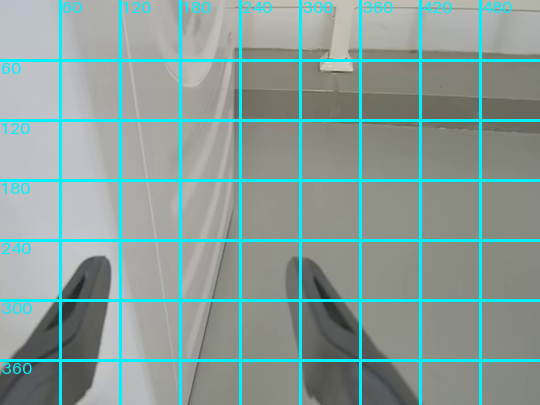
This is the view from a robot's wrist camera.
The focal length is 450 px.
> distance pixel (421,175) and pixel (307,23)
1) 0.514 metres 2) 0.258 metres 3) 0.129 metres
1) 0.514 metres
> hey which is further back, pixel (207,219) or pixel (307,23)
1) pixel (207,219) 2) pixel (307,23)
2) pixel (307,23)
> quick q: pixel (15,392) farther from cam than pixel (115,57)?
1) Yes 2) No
2) No
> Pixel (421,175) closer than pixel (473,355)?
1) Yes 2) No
2) No
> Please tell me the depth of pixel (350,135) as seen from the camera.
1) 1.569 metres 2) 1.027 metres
2) 1.027 metres
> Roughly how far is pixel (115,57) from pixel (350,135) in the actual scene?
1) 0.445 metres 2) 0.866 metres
2) 0.866 metres
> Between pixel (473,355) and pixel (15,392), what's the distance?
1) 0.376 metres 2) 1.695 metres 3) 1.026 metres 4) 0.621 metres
4) 0.621 metres
